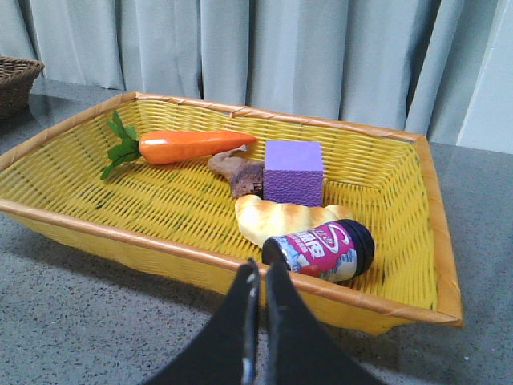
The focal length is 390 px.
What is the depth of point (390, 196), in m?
0.433
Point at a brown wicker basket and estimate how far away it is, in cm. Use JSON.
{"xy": [18, 72], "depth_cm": 58.0}
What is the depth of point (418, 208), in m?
0.348
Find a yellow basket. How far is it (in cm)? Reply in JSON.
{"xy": [159, 220], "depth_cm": 39.8}
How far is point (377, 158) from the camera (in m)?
0.464
